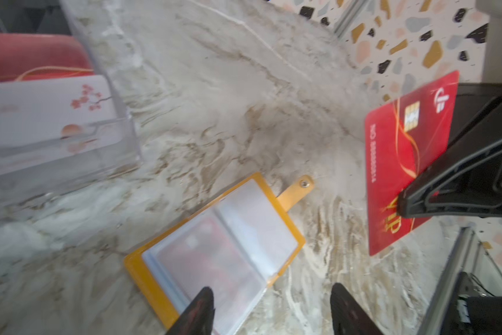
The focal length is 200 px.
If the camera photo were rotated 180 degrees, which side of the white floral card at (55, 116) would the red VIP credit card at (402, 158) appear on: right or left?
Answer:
left
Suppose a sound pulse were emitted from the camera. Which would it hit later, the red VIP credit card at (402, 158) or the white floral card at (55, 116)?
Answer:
the white floral card
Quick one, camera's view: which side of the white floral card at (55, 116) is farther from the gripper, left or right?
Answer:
left
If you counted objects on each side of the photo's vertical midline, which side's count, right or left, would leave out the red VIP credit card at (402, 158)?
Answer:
left
